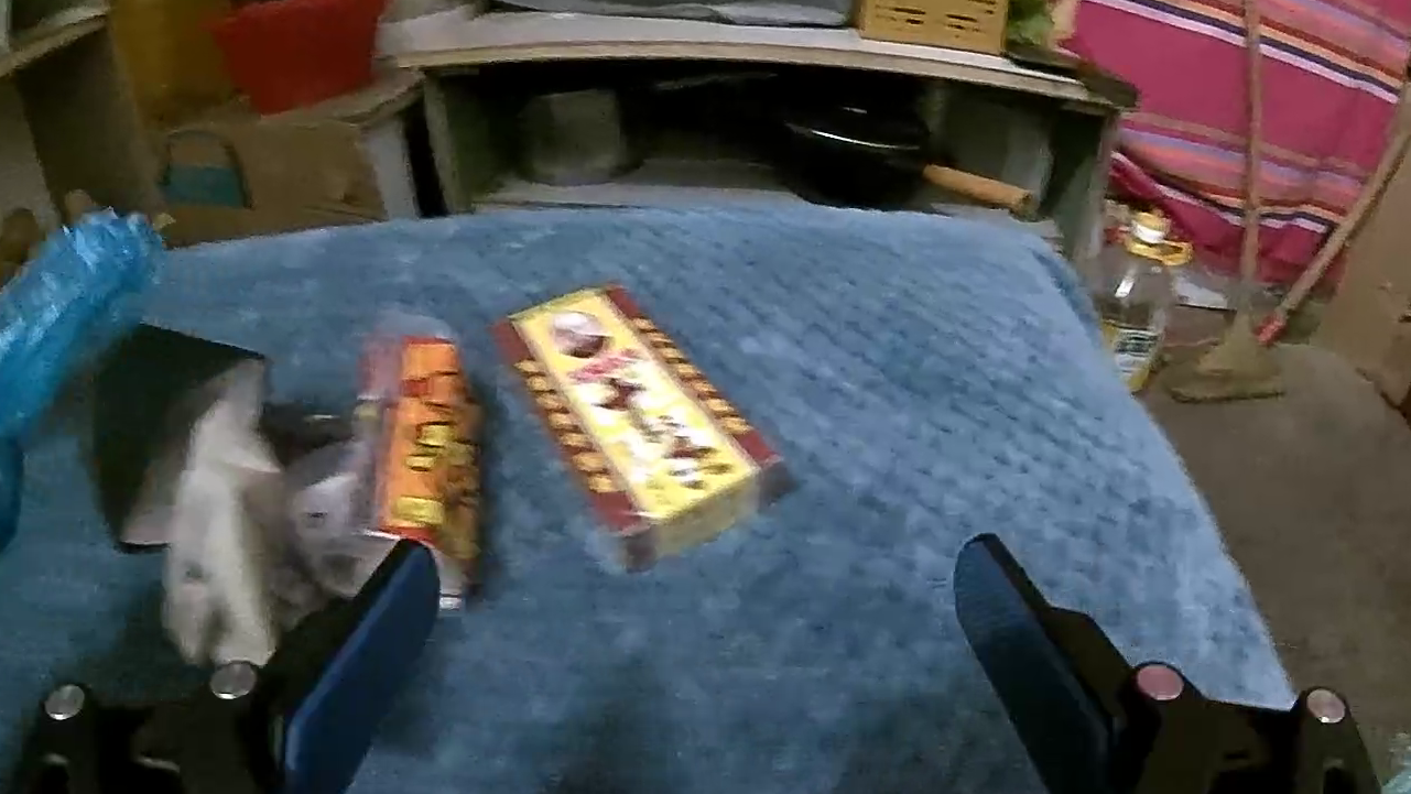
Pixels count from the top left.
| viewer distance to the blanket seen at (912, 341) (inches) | 11 |
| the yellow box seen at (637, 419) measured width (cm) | 6 |
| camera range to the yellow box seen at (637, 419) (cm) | 23 |
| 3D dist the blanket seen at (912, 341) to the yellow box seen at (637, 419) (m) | 0.13 |
